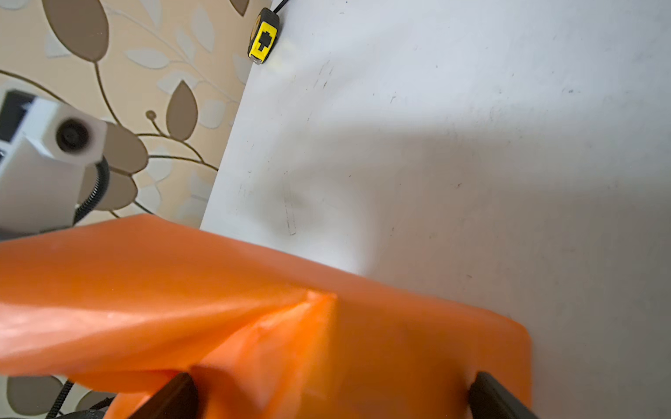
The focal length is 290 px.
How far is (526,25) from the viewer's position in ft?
0.603

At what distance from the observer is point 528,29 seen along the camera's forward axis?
18.2 cm

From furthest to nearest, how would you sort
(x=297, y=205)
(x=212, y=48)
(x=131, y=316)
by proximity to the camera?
(x=212, y=48)
(x=297, y=205)
(x=131, y=316)

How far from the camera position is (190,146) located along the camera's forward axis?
637mm

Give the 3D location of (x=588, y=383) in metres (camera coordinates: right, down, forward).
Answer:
(0.104, 0.067, 0.119)

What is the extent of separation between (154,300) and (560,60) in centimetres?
21.3

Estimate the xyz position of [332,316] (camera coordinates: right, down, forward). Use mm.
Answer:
(-1, 26, 76)

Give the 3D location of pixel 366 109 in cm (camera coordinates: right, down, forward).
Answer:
(2.9, -8.5, 27.7)

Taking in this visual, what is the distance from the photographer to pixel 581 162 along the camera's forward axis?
143mm

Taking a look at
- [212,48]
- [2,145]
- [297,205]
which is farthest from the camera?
[212,48]

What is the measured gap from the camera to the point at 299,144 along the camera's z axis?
0.355m

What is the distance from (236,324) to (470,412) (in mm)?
79

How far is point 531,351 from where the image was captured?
5.31 inches

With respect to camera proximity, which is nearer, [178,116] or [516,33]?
[516,33]

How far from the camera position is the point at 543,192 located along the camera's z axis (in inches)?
5.92

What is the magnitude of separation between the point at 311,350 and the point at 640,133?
162 mm

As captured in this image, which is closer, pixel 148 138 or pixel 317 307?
pixel 317 307

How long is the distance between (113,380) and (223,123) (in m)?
0.666

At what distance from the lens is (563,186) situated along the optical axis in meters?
0.145

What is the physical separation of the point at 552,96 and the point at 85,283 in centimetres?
21.2

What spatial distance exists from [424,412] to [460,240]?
109mm

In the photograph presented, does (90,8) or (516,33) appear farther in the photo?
(90,8)

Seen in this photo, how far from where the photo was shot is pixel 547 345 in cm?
13.2
